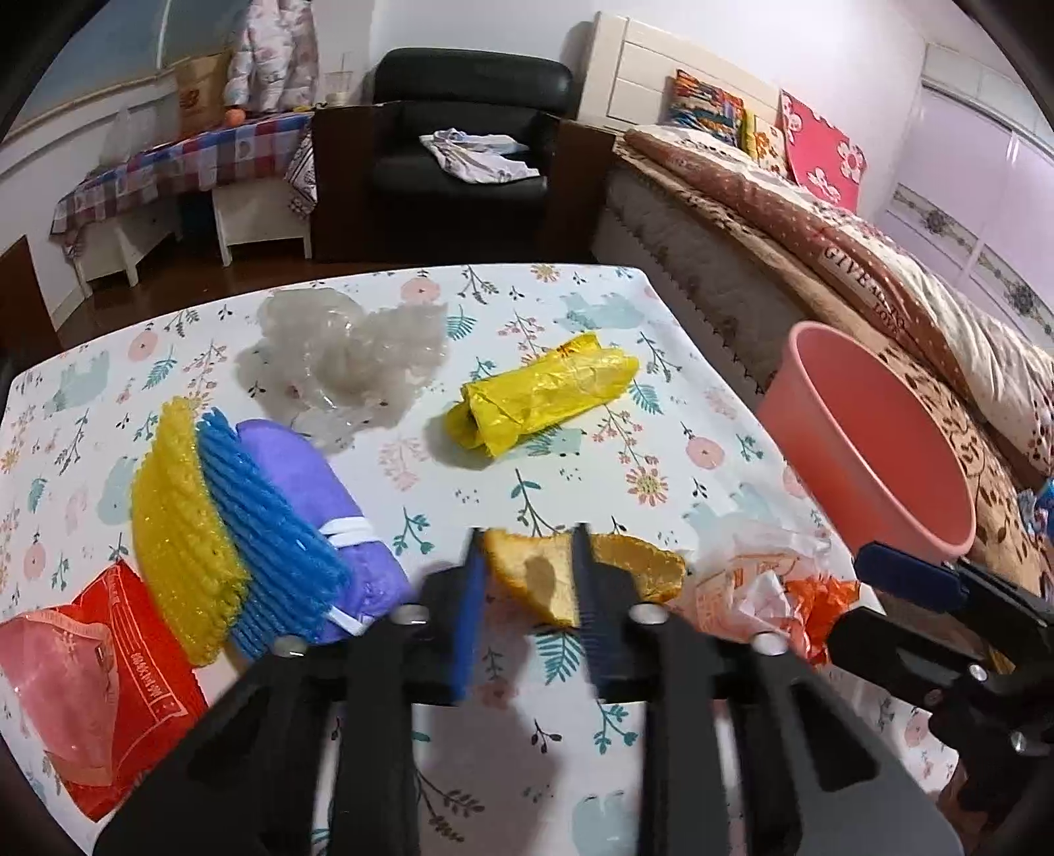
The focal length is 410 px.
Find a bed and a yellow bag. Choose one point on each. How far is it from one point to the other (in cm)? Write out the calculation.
Bed: at (856, 263), depth ≈ 42.3 cm
Yellow bag: at (540, 396), depth ≈ 16.4 cm
Difference in the image plane ≈ 54.9 cm
Depth difference = 42.3 - 16.4 = 25.9 cm
Straight-line distance = √(difference in the image plane² + depth difference²) = √(54.9² + 25.9²) = 60.7 cm
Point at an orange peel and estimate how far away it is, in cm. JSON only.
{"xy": [534, 579], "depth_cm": 11.4}
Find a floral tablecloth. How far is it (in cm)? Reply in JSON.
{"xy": [659, 421], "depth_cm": 20.1}
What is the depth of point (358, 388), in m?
0.155
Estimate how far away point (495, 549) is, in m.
0.112
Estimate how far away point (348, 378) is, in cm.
15.2
